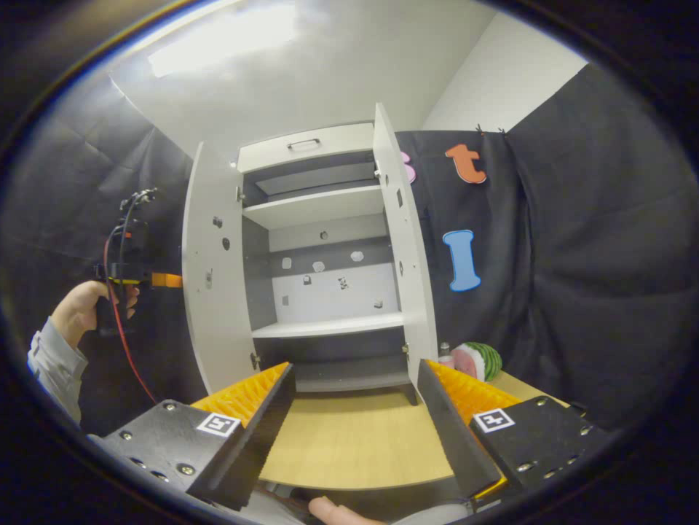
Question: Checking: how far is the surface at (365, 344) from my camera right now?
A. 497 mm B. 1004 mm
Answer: B. 1004 mm

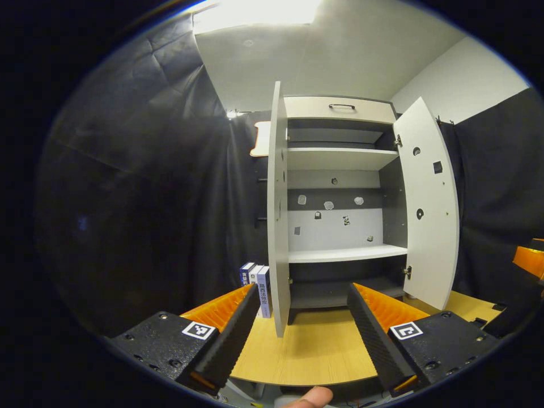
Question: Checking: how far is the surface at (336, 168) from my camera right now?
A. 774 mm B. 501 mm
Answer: A. 774 mm

